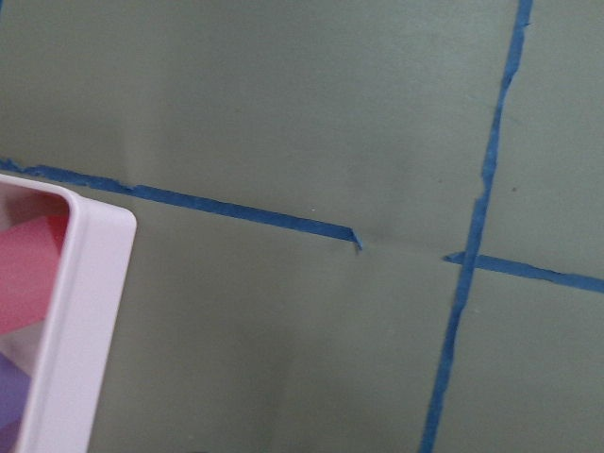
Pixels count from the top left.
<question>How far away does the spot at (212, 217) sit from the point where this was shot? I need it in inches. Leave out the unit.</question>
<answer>13.2</answer>
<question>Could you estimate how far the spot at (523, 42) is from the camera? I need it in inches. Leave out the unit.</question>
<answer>12.9</answer>
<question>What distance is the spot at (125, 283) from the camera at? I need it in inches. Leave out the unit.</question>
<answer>13.2</answer>
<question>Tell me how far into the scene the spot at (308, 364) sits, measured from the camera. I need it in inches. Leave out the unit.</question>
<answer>13.0</answer>
